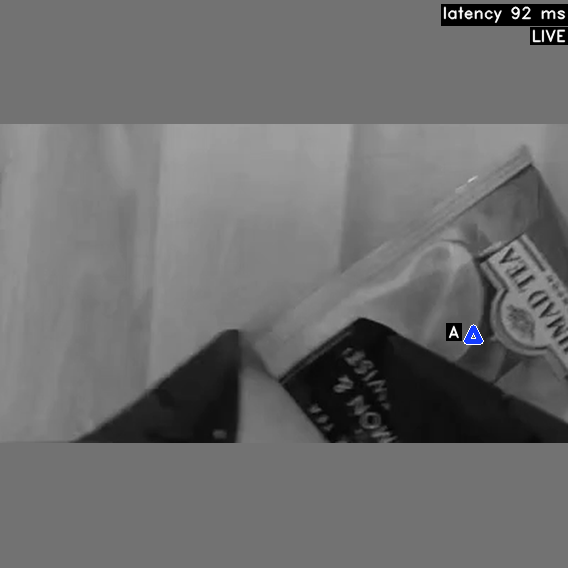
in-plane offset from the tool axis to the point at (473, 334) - Right by 0.035 m and up by 0.006 m
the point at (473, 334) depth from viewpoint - 0.106 m
